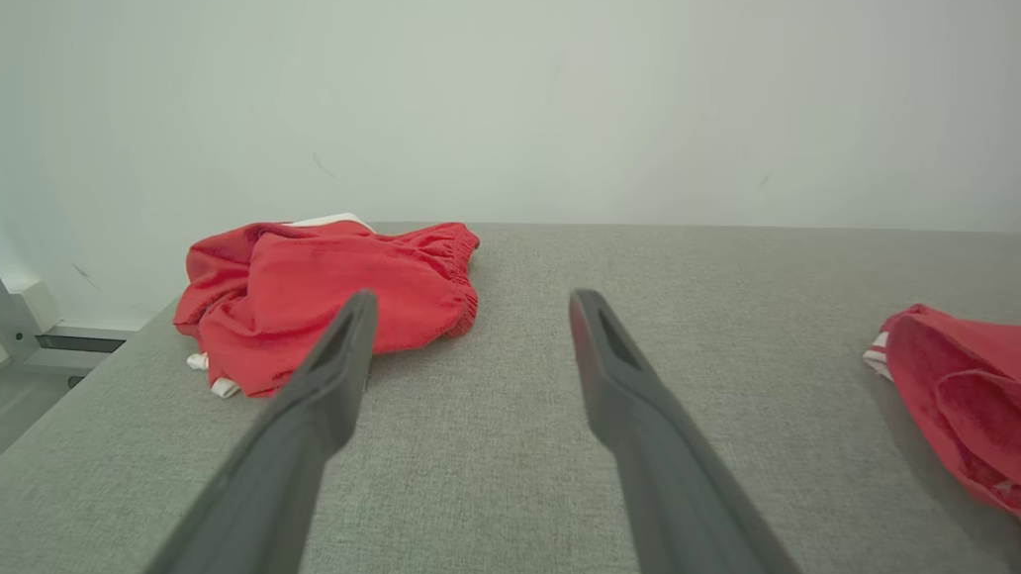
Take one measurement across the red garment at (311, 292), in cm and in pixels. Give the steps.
Real span ≈ 21.5 cm
Edge pixels: (182, 332), (478, 242)
Span in pixels = √((478 − 182)² + (332 − 242)²) = 309 px
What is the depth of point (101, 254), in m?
0.78
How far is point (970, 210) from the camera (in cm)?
57.9
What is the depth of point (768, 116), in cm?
56.0
